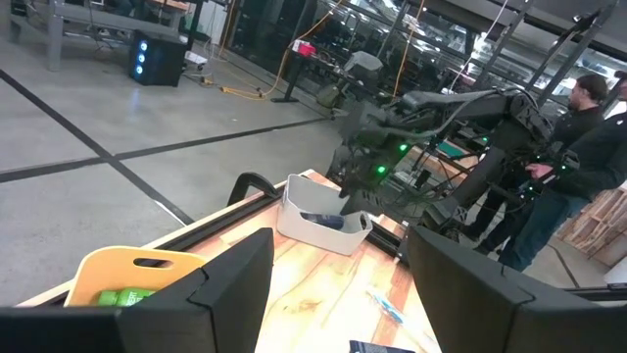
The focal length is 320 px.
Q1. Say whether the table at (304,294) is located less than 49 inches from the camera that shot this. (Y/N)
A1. Y

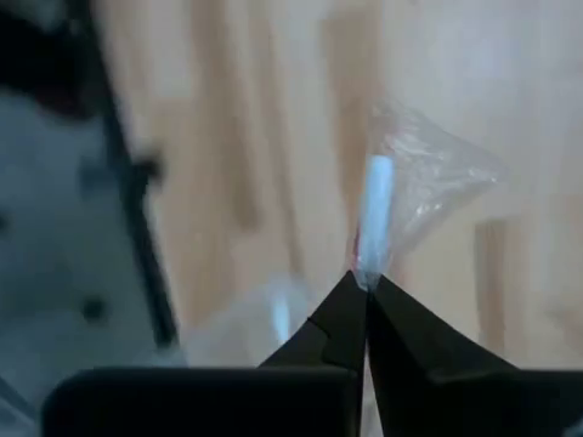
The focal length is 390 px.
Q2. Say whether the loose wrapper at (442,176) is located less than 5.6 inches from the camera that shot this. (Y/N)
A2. N

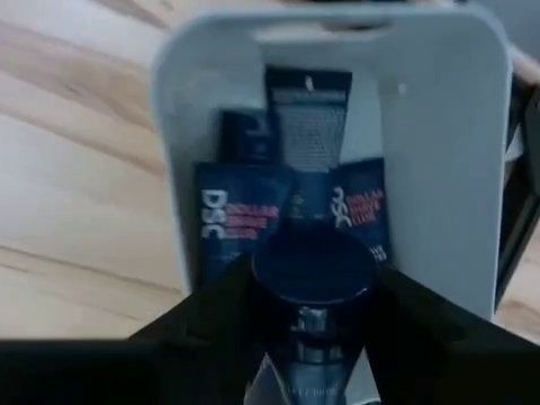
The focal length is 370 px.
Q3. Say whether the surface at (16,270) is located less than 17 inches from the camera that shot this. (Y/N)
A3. Y

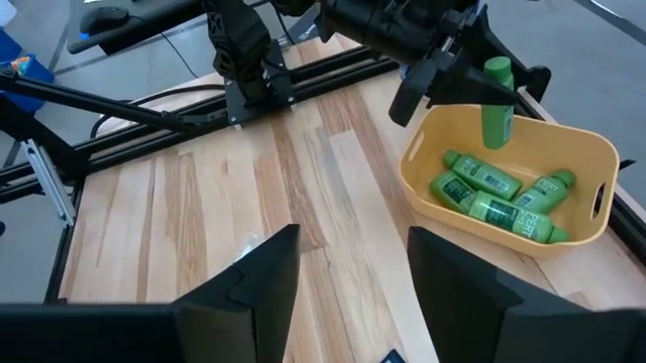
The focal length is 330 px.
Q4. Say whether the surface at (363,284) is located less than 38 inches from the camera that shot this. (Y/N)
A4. Y

